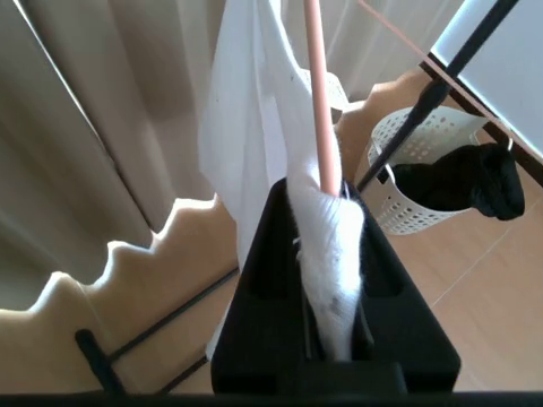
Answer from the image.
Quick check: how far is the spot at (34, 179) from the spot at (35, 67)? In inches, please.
It's about 11.1 in.
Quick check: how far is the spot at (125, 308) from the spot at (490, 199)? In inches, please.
It's about 45.5 in.
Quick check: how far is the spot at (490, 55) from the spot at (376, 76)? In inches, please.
It's about 18.7 in.
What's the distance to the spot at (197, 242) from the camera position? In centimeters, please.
It's 127.9 cm away.
